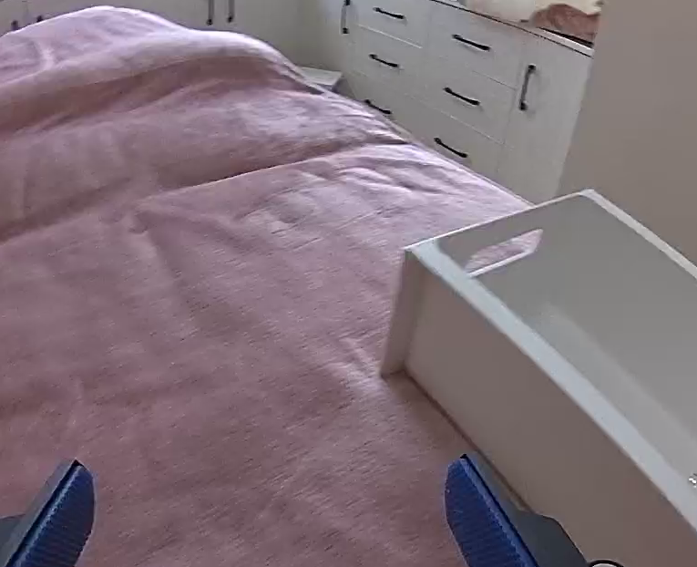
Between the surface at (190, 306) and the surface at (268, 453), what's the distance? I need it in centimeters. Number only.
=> 13.7
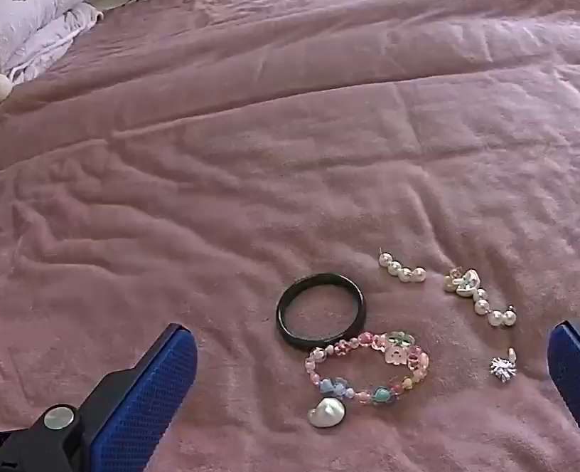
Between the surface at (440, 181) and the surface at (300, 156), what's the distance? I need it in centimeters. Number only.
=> 16.9
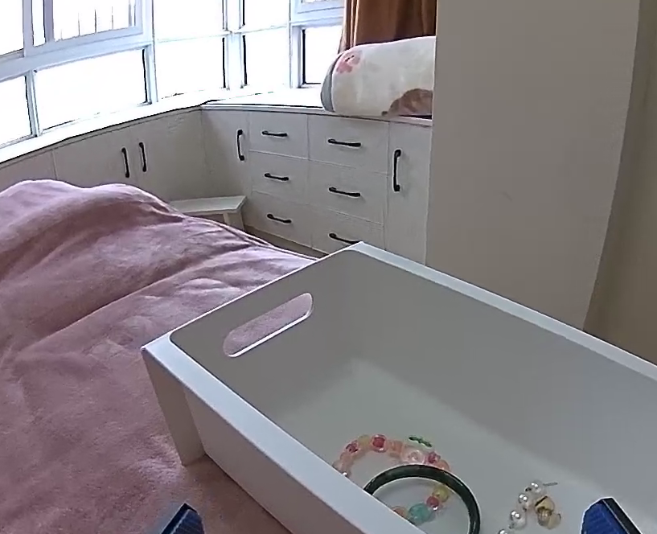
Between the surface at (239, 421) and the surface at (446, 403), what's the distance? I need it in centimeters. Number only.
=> 18.9
